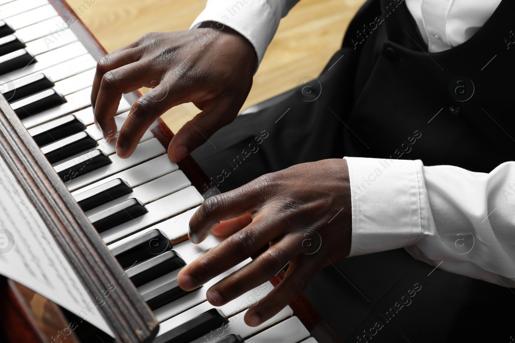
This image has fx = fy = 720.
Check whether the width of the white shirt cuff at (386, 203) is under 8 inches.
yes
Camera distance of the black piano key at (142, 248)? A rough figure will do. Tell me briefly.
About 31 inches from the camera.
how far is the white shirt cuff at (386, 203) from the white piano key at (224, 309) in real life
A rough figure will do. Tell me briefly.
I'd say 8 inches.
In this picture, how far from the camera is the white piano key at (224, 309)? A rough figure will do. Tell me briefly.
Looks like 30 inches.
